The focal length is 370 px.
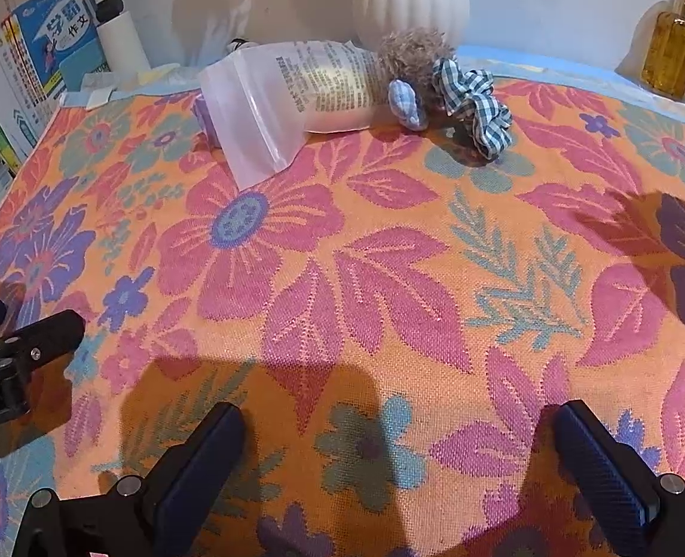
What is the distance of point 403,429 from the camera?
105mm

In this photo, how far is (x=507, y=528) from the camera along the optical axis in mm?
80

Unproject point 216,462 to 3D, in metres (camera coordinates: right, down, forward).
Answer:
(-0.037, 0.050, 0.090)

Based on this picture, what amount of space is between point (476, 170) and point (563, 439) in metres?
0.133

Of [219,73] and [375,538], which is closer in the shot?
[375,538]

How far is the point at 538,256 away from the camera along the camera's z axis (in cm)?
13.4

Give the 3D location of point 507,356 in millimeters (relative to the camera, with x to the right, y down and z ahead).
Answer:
(55, 26, 113)

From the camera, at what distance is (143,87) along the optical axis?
32.0 cm

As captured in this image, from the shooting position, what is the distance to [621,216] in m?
0.140

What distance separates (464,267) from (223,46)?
0.427 meters

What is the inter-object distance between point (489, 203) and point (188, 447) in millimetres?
151

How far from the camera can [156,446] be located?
11.2 centimetres

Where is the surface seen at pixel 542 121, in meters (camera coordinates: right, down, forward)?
(0.122, -0.102, 0.193)

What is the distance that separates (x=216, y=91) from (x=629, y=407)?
9.49 inches

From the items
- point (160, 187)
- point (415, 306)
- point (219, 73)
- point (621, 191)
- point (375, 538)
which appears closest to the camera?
point (375, 538)

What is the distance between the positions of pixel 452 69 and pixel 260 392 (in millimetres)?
169

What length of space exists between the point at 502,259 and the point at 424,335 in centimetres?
4.7

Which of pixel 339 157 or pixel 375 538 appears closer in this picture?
pixel 375 538

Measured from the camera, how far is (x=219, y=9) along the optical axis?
338 mm

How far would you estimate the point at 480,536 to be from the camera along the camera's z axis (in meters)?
0.081

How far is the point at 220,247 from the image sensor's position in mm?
164

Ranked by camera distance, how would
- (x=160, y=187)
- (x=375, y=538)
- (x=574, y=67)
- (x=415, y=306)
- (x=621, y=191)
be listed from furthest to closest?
(x=574, y=67), (x=160, y=187), (x=621, y=191), (x=415, y=306), (x=375, y=538)

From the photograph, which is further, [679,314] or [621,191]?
[621,191]
